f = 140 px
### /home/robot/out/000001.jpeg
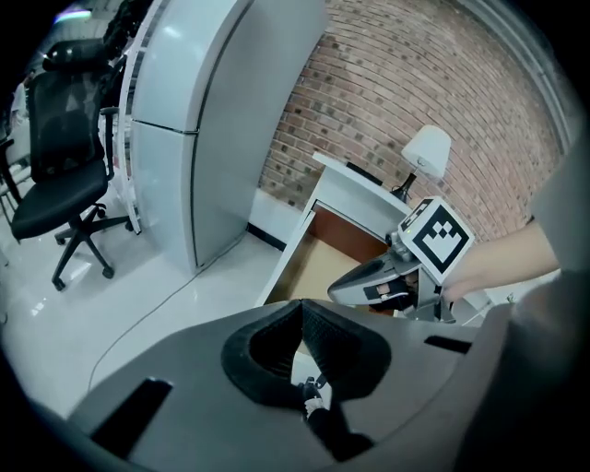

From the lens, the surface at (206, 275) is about sixty-nine centimetres away.
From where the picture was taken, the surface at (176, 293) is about fifty-three centimetres away.
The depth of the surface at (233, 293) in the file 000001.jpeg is sixty-eight centimetres.
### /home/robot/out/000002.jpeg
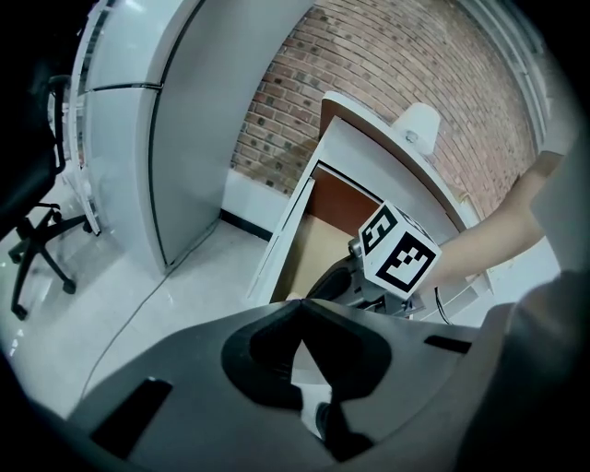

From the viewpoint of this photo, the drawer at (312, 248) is thirty-two centimetres away.
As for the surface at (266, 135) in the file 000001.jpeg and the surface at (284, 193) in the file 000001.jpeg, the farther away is the surface at (284, 193) in the file 000001.jpeg.
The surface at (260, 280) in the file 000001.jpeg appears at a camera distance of eighty-two centimetres.
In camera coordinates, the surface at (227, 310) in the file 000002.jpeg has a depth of fifty-four centimetres.
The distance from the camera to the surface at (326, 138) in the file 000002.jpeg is twenty-one centimetres.
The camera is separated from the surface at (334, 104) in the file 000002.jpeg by fourteen centimetres.
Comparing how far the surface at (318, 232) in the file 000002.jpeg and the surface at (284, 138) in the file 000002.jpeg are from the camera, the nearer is the surface at (318, 232) in the file 000002.jpeg.
